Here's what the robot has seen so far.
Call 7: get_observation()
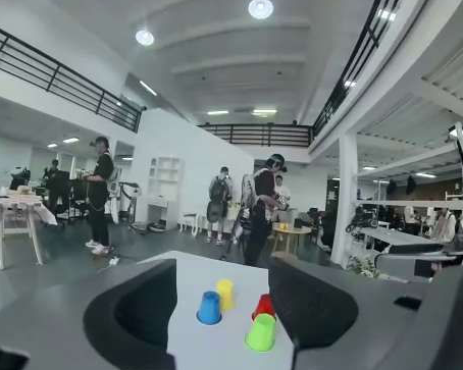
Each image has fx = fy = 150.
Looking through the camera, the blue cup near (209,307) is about 0.35 metres away.
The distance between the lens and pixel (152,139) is 4.24 metres.
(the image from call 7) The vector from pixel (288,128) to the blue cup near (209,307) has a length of 5.86 metres.
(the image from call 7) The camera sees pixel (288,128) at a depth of 5.27 metres.
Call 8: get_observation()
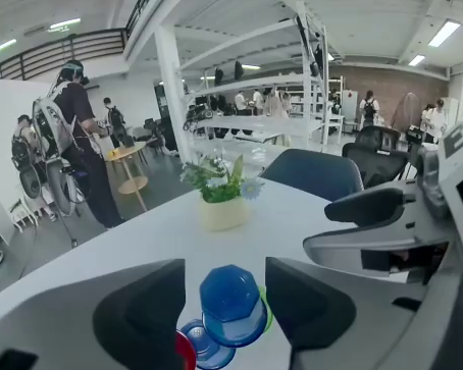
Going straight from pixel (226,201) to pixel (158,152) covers 4.05 metres.
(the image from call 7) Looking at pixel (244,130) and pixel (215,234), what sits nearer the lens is pixel (215,234).
